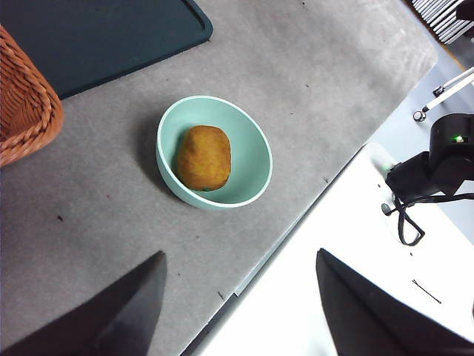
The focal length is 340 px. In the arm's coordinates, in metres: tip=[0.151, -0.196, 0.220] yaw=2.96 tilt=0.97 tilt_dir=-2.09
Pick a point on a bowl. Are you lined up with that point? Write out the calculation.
Bowl: pixel (256, 159)
Going straight down, the gripper lands at: (140, 329)
Gap right in the image: about 0.091 m
Gap up in the image: about 0.167 m
Image right, in the arm's axes = (cos(yaw), sin(yaw)) = (cos(2.96), sin(2.96)) = (-0.984, 0.181)
Image up, in the arm's axes = (-sin(yaw), cos(yaw)) = (-0.181, -0.984)
Move = gap right * image right + gap up * image up = 0.091 * (-0.984, 0.181) + 0.167 * (-0.181, -0.984) = (-0.120, -0.148) m
Goal = tip + move = (0.151, -0.196) + (-0.120, -0.148) = (0.031, -0.344) m
Length of the move = sqrt((-0.120)^2 + (-0.148)^2) = 0.191 m
Lined up (within 0.02 m)? 0.191 >= 0.02, so no
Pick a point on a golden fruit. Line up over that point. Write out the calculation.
Golden fruit: pixel (204, 156)
Going straight down, the gripper lands at: (140, 329)
Gap right in the image: about 0.029 m
Gap up in the image: about 0.148 m
Image right, in the arm's axes = (cos(yaw), sin(yaw)) = (cos(2.96), sin(2.96)) = (-0.984, 0.181)
Image up, in the arm's axes = (-sin(yaw), cos(yaw)) = (-0.181, -0.984)
Move = gap right * image right + gap up * image up = 0.029 * (-0.984, 0.181) + 0.148 * (-0.181, -0.984) = (-0.055, -0.140) m
Goal = tip + move = (0.151, -0.196) + (-0.055, -0.140) = (0.096, -0.336) m
Length of the move = sqrt((-0.055)^2 + (-0.140)^2) = 0.150 m
Lined up to begin with (within 0.02 m)? 0.150 >= 0.02, so no
